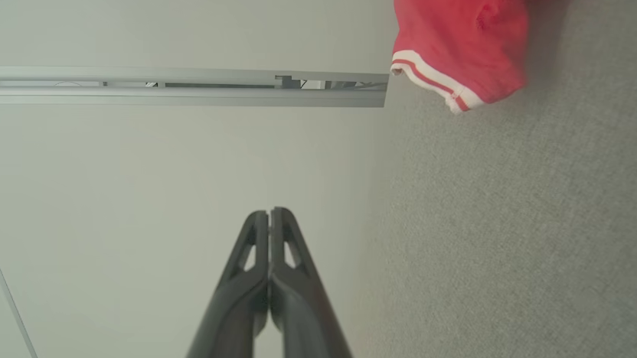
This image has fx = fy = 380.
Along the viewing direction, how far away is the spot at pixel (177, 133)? Looks like 55.3 centimetres.
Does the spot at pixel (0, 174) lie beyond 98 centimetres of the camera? no
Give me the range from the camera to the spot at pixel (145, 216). That's 60.8 centimetres.
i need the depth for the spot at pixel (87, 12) Somewhere near 46.9 centimetres.
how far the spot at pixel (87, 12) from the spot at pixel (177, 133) I'd say 19.9 centimetres.
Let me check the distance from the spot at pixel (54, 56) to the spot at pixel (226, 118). Estimated: 25.4 centimetres.
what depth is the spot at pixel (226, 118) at It's 56.4 centimetres away.
